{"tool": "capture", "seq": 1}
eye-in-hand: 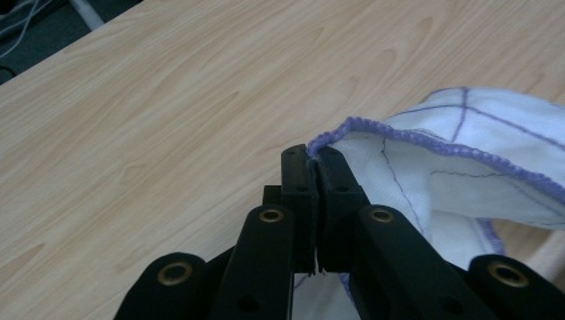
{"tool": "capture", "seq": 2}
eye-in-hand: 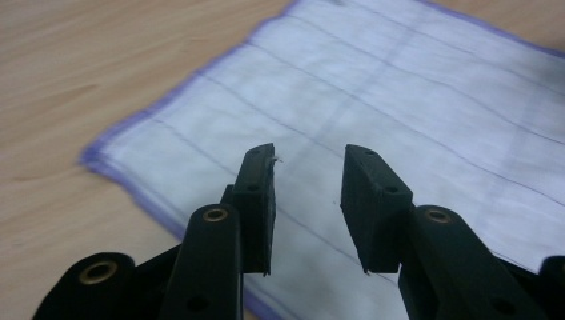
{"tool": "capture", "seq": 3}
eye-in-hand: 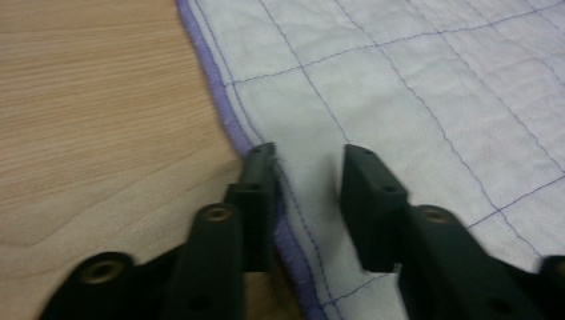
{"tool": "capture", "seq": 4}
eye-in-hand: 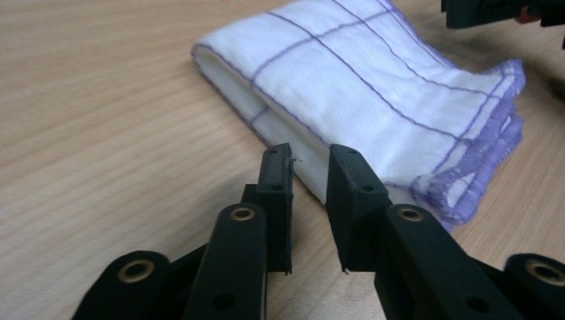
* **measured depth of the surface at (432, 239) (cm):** 6.1
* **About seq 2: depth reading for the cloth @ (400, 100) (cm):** 19.3
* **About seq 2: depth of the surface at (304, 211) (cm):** 15.5
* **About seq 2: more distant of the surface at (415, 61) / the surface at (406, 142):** surface at (415, 61)
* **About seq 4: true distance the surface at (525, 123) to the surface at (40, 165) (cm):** 27.6
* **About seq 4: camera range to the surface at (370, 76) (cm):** 14.4
